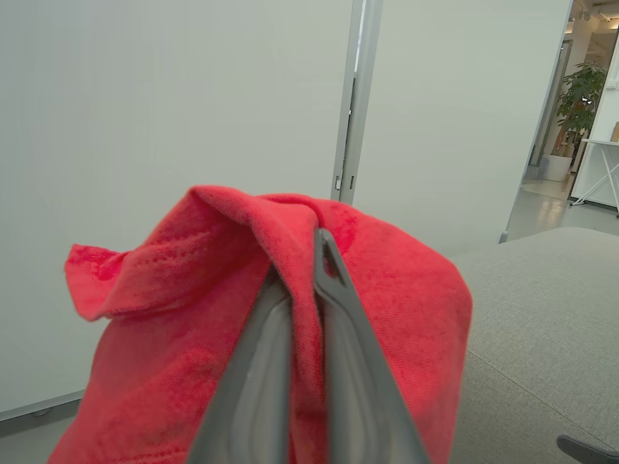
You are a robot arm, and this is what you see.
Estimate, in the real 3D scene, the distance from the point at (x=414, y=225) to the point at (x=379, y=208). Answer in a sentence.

They're about 7.3 in apart.

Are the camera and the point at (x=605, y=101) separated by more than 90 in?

yes

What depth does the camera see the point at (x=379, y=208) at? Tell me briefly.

36.2 in or so.

